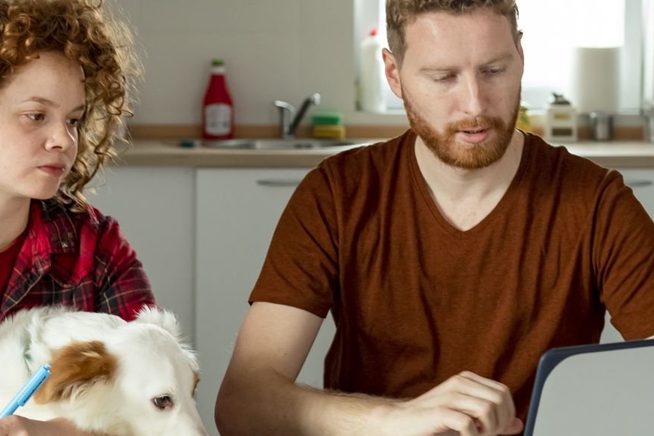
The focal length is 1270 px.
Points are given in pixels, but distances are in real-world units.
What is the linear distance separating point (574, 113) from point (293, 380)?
2469 mm

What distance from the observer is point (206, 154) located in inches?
134

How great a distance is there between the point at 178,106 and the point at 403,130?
713 mm

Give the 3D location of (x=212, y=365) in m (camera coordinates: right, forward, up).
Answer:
(-0.31, 3.51, -0.40)

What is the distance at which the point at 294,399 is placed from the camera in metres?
1.58

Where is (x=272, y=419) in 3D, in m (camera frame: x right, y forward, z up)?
(-0.07, 1.59, -0.25)

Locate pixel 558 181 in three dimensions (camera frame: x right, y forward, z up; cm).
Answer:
(32, 173, 5)

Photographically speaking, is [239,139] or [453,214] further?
[239,139]

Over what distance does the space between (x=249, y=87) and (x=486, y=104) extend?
2451 mm

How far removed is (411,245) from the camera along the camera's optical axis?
1732 millimetres

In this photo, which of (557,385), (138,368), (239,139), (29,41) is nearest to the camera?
(557,385)

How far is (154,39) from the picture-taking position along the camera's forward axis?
400cm

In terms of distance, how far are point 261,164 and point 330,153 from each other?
23 centimetres

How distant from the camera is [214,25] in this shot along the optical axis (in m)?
4.01

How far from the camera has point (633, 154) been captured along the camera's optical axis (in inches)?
135

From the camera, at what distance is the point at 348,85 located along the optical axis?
4.03 m

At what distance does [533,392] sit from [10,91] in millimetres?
809

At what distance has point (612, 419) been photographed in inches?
43.9

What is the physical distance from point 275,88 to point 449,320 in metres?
2.40

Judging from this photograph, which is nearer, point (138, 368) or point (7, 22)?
point (138, 368)

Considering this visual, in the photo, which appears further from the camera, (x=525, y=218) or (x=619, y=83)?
(x=619, y=83)

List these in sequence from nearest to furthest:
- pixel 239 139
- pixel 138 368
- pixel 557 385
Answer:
pixel 557 385 → pixel 138 368 → pixel 239 139

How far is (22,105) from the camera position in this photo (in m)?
1.57
